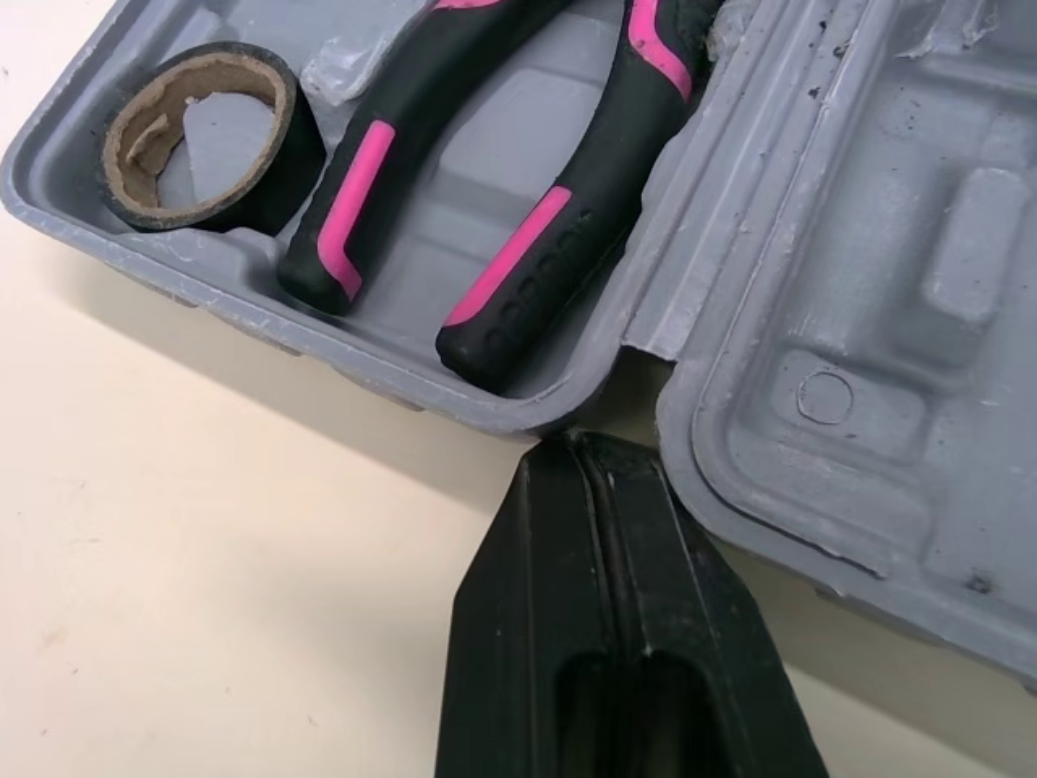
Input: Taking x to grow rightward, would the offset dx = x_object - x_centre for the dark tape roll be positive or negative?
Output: negative
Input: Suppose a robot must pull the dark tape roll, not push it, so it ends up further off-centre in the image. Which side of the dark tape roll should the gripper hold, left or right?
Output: left
